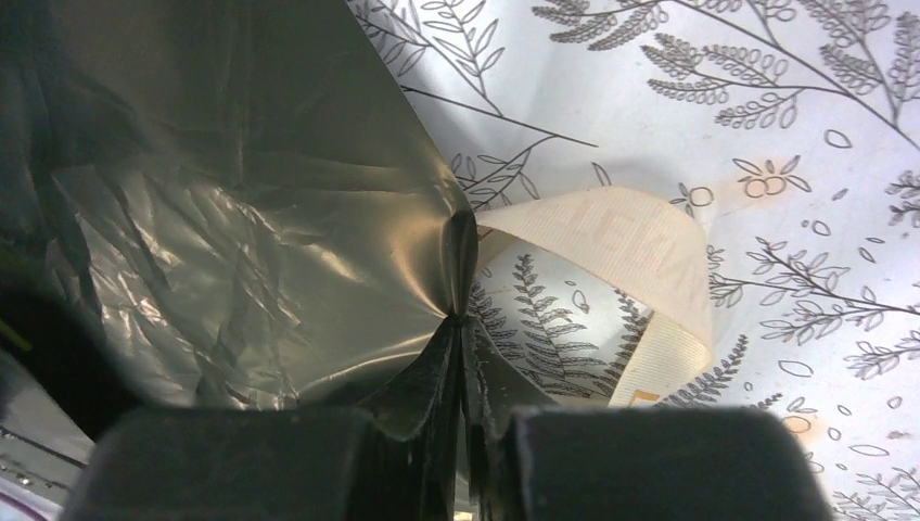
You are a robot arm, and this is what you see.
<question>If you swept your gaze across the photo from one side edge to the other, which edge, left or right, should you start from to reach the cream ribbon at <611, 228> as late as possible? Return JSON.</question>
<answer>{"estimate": "left"}</answer>
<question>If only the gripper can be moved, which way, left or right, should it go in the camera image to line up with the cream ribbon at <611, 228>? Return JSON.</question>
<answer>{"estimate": "right"}</answer>
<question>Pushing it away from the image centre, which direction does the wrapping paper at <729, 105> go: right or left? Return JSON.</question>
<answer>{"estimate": "right"}</answer>
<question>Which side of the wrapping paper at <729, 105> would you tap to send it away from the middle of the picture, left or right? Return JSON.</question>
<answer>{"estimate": "left"}</answer>
